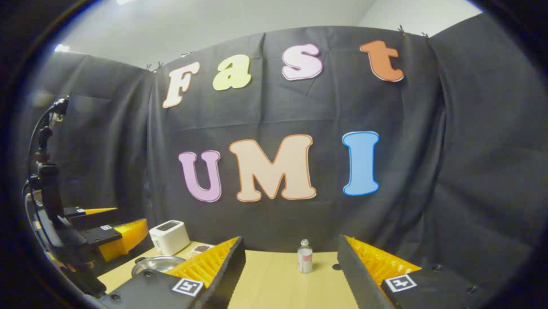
How far is pixel (300, 42) from me, looking through this camera? The depth is 79.6 cm.
Can you tell me whether pixel (300, 279) or pixel (210, 38) is closer to the camera? Pixel (300, 279) is nearer.
How far from the camera would you say pixel (283, 71) is? Estimated at 81.5 cm.
